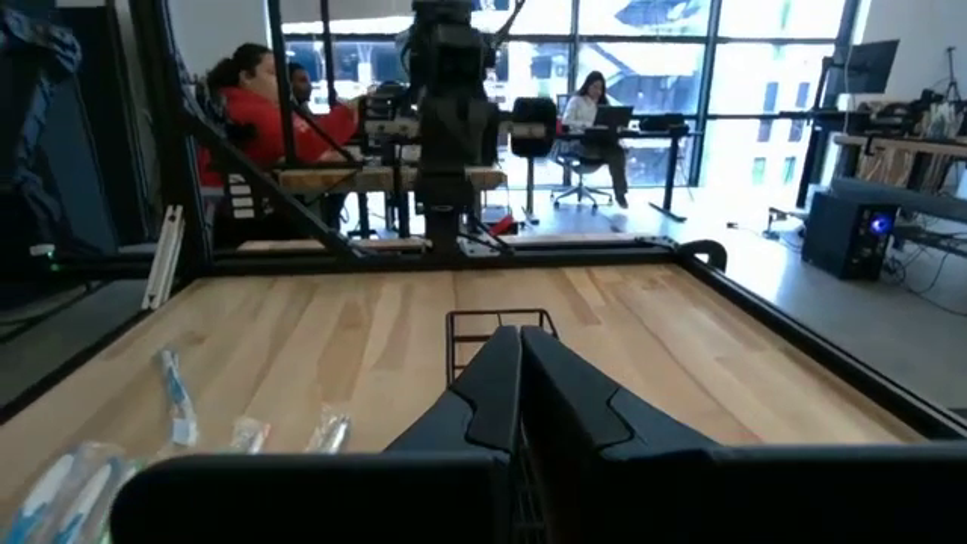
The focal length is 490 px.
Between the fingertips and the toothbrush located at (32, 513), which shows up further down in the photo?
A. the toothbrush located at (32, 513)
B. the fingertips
A
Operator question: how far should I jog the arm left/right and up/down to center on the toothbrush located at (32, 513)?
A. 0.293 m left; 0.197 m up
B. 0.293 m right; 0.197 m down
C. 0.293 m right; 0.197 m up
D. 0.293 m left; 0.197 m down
D
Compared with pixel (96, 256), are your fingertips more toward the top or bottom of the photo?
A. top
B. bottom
B
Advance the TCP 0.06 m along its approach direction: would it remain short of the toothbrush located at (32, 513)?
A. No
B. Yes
B
